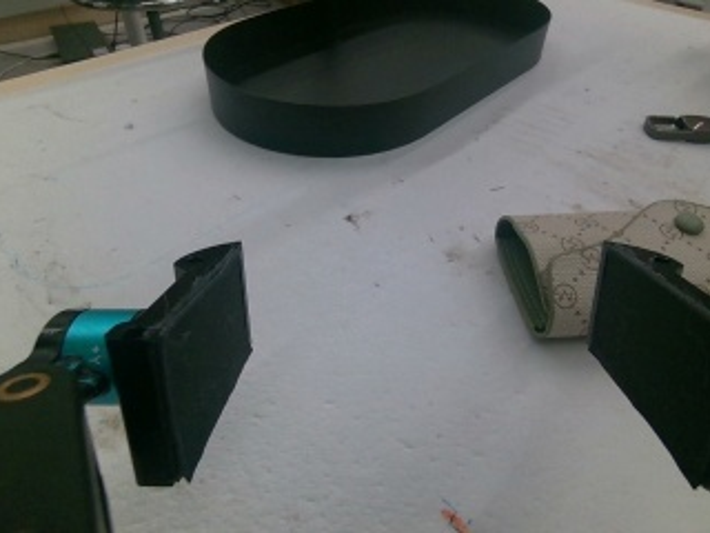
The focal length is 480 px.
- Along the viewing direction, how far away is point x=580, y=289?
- about 16.4 cm
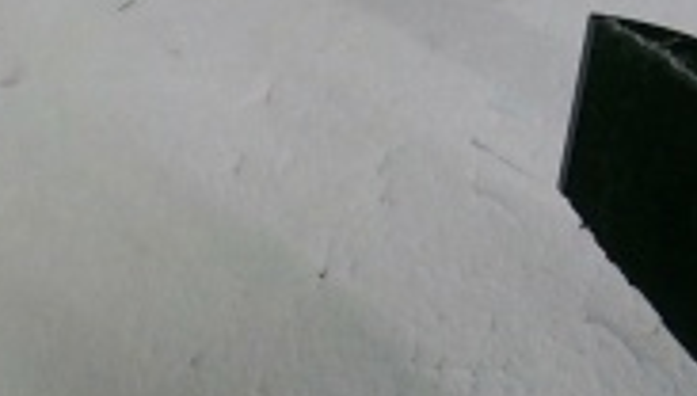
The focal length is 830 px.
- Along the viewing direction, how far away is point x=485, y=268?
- about 15.3 cm
